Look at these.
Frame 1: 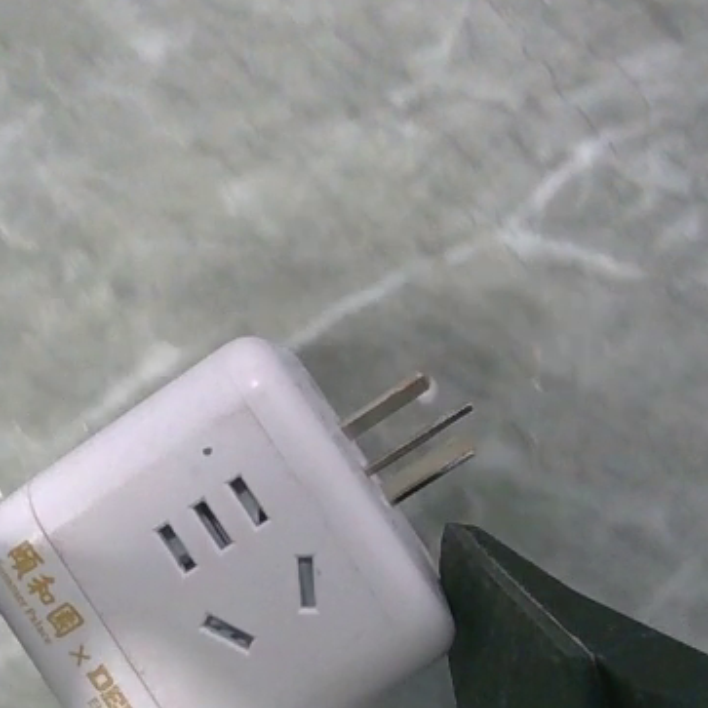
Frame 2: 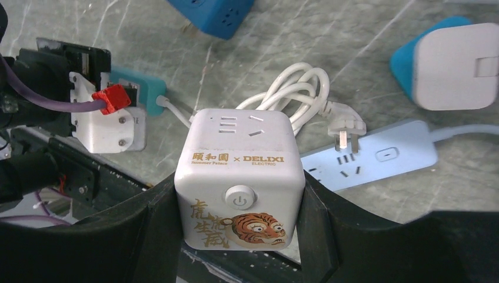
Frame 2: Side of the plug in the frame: right.
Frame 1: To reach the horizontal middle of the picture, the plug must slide right.
